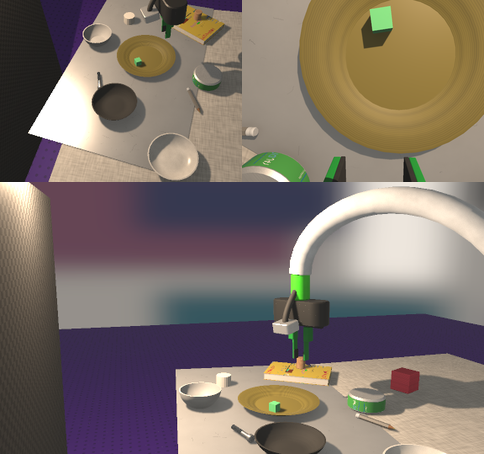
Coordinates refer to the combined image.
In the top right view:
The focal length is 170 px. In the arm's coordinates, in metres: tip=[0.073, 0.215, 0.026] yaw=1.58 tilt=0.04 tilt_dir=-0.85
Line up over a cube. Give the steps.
Cube: at (381, 19)
Where the gripper would land: (377, 106)
Offset right in the image ≈ 0.003 m
Offset up in the image ≈ 0.083 m
Image right, in the arm's axes = (cos(yaw), sin(yaw)) = (cos(1.58), sin(1.58)) = (-0.009, 1.000)
Image up, in the arm's axes = (-sin(yaw), cos(yaw)) = (-1.000, -0.009)
Move = offset right × image right + offset up × image up = 0.003 × (-0.009, 1.000) + 0.083 × (-1.000, -0.009) = (-0.083, 0.002) m
Goal = tip + move = (0.073, 0.215) + (-0.083, 0.002) = (-0.010, 0.217) m
Length of the move = √((-0.083)² + 0.002²) = 0.083 m
Already lined up (within 0.02 m)? 0.083 ≥ 0.02, so no
